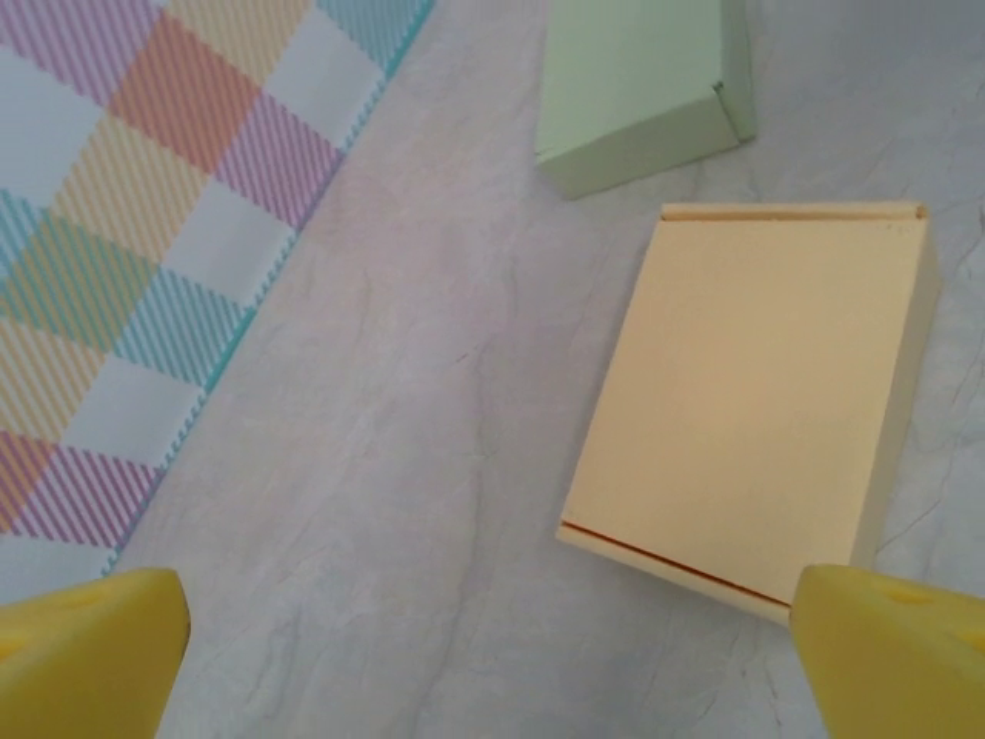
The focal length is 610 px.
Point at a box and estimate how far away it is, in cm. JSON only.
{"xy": [744, 442], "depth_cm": 21.6}
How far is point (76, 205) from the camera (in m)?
0.460
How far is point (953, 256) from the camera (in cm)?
23.4
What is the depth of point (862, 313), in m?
0.207
